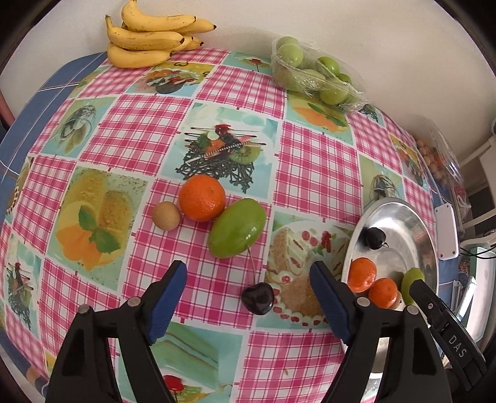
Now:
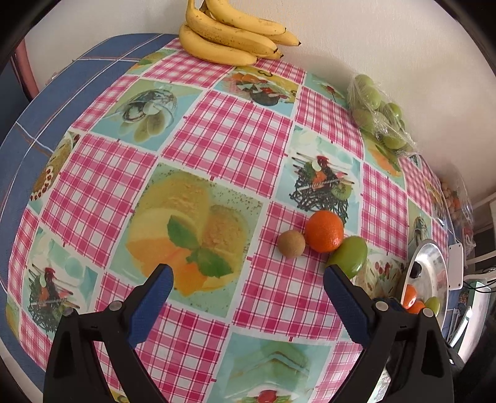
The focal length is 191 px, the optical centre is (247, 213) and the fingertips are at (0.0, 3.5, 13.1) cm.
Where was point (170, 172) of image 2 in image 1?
[82, 171]
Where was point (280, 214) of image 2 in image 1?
[163, 189]
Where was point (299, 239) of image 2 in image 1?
[165, 209]
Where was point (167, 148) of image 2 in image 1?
[83, 153]
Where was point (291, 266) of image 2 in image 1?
[173, 239]
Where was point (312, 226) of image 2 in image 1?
[180, 192]
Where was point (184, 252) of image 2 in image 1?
[87, 233]
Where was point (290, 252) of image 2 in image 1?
[159, 223]
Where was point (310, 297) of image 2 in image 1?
[200, 274]
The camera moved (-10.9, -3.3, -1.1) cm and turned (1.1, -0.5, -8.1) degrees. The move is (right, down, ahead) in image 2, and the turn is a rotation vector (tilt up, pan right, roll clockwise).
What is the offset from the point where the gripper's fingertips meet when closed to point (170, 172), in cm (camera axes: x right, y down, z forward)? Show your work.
Same point in image 1: (82, 171)
Lens distortion: too large to triangulate
Depth ≈ 17.2 cm
Right of the camera ≈ -7.5 cm
Down from the camera ≈ -4.0 cm
From the fingertips = (right, down, depth) - fingertips = (-7.5, -4.0, 17.2) - (0.0, 3.5, 13.1) = (-7.5, -7.5, 4.1) cm
If I closed now, would that point be between the fingertips? no
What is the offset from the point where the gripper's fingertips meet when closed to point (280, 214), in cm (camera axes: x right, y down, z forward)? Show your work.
Same point in image 1: (163, 189)
Lens distortion: small
Corrected for the turn = (163, 189) rotated by (-1.1, 0.5, 8.1) degrees = (169, 181)
Parallax in x = 169 - 280 = -111 px
Pixels from centre = 169 - 247 = -78 px
Depth = (focal length × move right - pixels from centre × move ahead) / parallax = (191 × (-10.9) - (-78) × (-1.1)) / (-111) = (-2081.9 - 85.8) / (-111) = -2167.7 / (-111) = 19.5 cm
Right of the camera = (x - centre x) × depth / focal length = (280 - 247) × 19.5 / 191 = 3.4 cm
Down from the camera = (y - centre y) × depth / focal length = (214 - 213) × 19.5 / 191 = 0.1 cm
From the fingertips = (right, down, depth) - fingertips = (3.4, 0.1, 19.5) - (0.0, 3.5, 13.1) = (3.4, -3.4, 6.4) cm
If I closed now, would that point be between the fingertips? no
